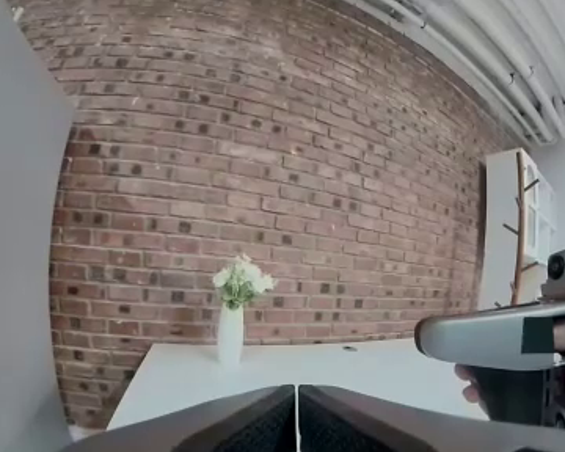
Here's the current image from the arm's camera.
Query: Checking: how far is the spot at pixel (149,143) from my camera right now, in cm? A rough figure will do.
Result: Around 76 centimeters.
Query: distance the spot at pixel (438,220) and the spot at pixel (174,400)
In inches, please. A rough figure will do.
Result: It comes to 55 inches.
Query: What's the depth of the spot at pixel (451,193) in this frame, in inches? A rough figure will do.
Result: Estimated at 48 inches.
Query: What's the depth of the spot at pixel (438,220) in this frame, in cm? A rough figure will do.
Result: Depth: 116 centimeters.
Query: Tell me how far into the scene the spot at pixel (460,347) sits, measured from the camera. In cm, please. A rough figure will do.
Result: It's 10 centimeters away.
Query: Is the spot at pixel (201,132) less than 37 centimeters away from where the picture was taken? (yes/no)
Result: No
